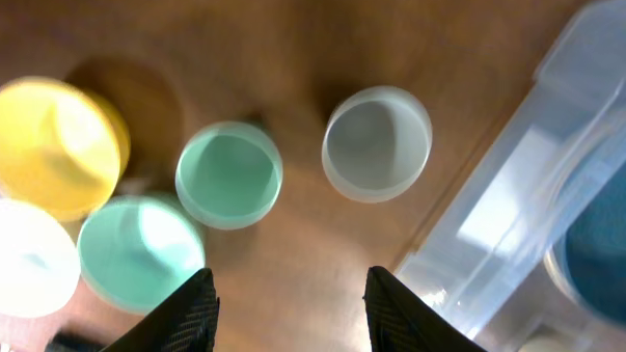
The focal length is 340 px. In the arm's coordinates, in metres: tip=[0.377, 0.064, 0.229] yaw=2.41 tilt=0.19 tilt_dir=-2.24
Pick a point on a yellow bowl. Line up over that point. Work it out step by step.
Yellow bowl: at (48, 137)
Spot straight below the gripper: (298, 134)
Error right in the image ≈ -0.244 m
Error up in the image ≈ -0.003 m
Image right, in the arm's axes = (cos(yaw), sin(yaw)) = (cos(2.41), sin(2.41)) = (-0.744, 0.668)
Image up, in the arm's axes = (-sin(yaw), cos(yaw)) = (-0.668, -0.744)
Move = error right × image right + error up × image up = -0.244 × (-0.744, 0.668) + (-0.003) × (-0.668, -0.744) = (0.184, -0.161) m
New position = tip + move = (0.377, 0.064) + (0.184, -0.161) = (0.561, -0.097) m
Length of the move = √(0.184² + (-0.161)²) = 0.244 m
Lined up before the move (within 0.02 m)? 0.244 ≥ 0.02, so no
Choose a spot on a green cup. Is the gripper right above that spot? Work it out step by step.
Green cup: at (140, 243)
Spot straight below the gripper: (298, 134)
Error right in the image ≈ -0.169 m
Error up in the image ≈ -0.119 m
Image right, in the arm's axes = (cos(yaw), sin(yaw)) = (cos(2.41), sin(2.41)) = (-0.744, 0.668)
Image up, in the arm's axes = (-sin(yaw), cos(yaw)) = (-0.668, -0.744)
Move = error right × image right + error up × image up = -0.169 × (-0.744, 0.668) + (-0.119) × (-0.668, -0.744) = (0.205, -0.024) m
New position = tip + move = (0.377, 0.064) + (0.205, -0.024) = (0.582, 0.040) m
Length of the move = √(0.205² + (-0.024)²) = 0.206 m
Lined up (within 0.02 m)? 0.206 ≥ 0.02, so no
